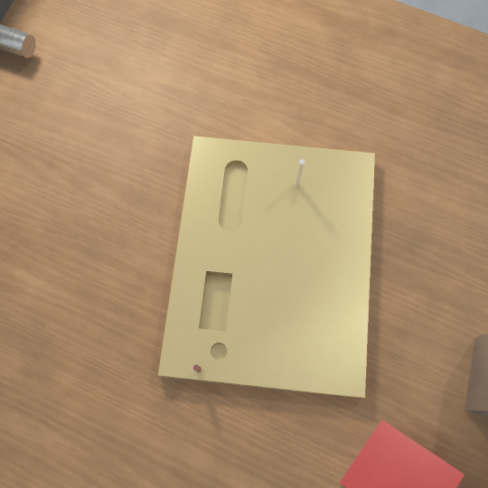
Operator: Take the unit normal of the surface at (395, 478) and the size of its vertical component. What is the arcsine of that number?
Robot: About 55°
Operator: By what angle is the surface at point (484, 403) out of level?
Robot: About 90°
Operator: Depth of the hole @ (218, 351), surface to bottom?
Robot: About 0.7 centimetres
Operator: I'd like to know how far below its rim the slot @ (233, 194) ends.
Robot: About 0.6 centimetres
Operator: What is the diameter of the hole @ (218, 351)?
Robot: About 1.3 centimetres
